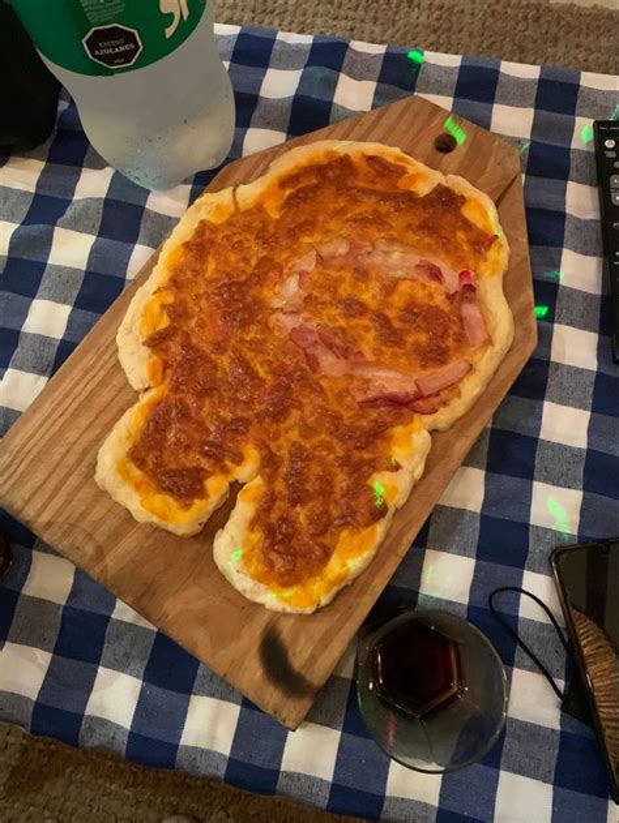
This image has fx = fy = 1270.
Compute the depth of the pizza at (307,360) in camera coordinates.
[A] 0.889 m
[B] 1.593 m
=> A
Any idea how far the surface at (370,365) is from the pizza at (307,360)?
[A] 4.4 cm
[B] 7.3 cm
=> A
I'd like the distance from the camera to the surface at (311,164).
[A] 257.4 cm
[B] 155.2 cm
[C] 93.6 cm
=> C
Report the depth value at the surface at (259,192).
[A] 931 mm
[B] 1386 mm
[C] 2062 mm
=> A
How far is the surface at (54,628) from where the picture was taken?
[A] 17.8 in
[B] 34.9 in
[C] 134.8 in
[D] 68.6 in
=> B
